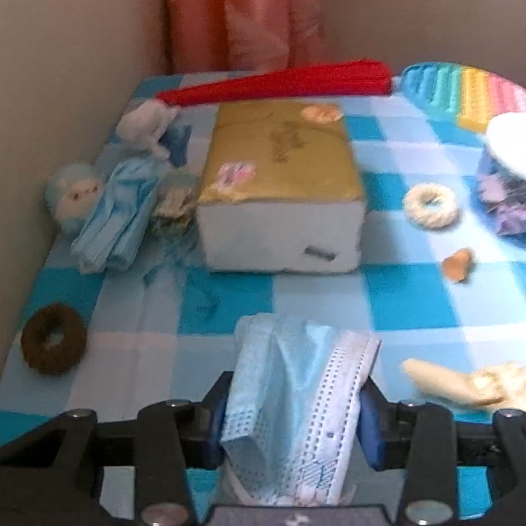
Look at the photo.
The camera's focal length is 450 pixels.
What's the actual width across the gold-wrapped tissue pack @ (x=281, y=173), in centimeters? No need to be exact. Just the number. 9
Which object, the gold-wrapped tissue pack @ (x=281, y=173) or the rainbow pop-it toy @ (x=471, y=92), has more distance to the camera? rainbow pop-it toy
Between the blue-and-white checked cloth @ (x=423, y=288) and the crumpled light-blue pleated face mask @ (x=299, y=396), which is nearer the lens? crumpled light-blue pleated face mask
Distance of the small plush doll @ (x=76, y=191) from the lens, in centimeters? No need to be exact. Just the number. 28
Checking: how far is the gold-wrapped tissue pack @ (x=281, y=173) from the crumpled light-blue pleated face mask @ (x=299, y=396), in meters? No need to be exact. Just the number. 0.16
